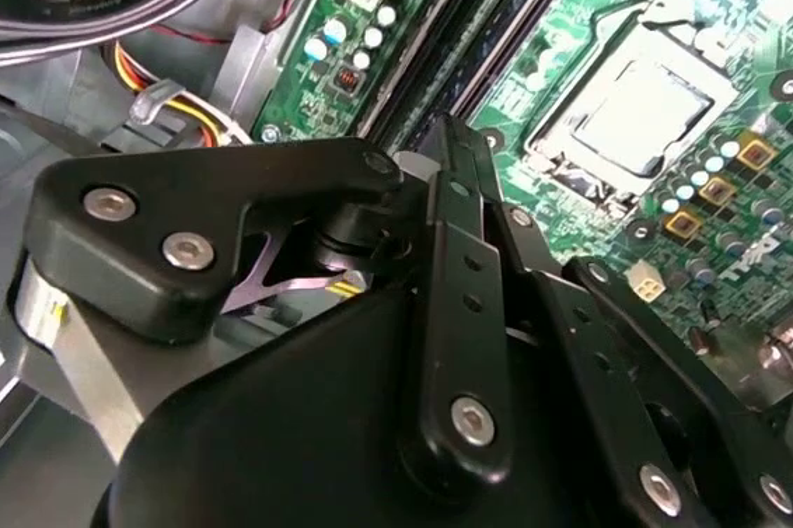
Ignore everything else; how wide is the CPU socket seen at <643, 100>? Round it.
0.07 m

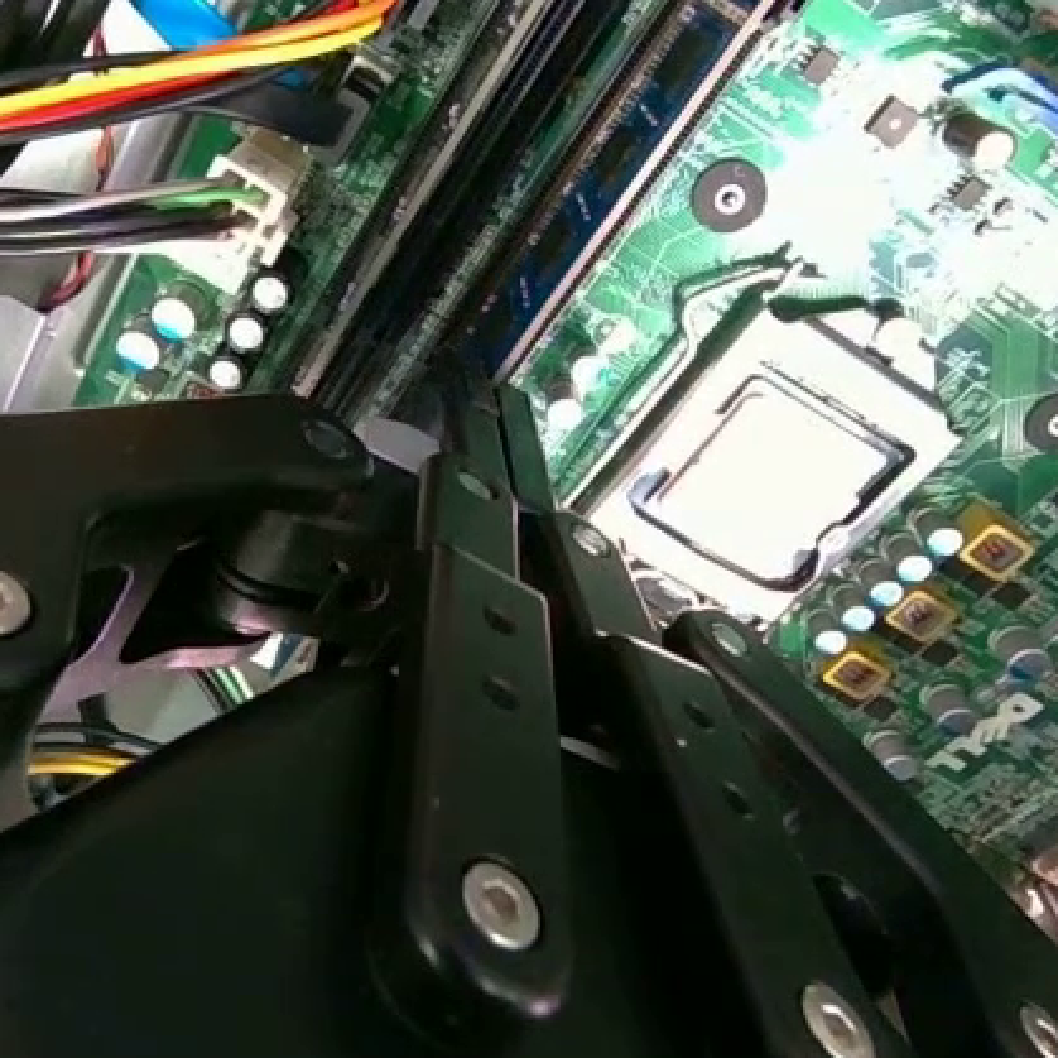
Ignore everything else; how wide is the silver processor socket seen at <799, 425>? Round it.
0.06 m

